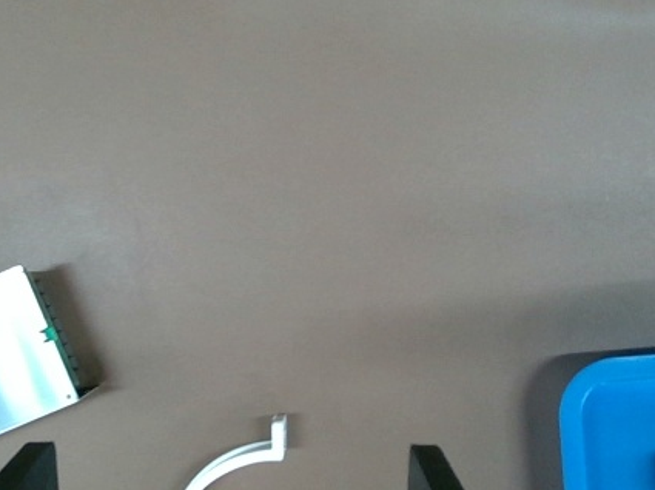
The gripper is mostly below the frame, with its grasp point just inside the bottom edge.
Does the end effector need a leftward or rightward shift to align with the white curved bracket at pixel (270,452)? right
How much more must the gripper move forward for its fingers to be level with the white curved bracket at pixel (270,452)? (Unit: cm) 22.5
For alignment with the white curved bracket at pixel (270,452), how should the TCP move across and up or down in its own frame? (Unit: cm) 1.0 right, 9.1 down
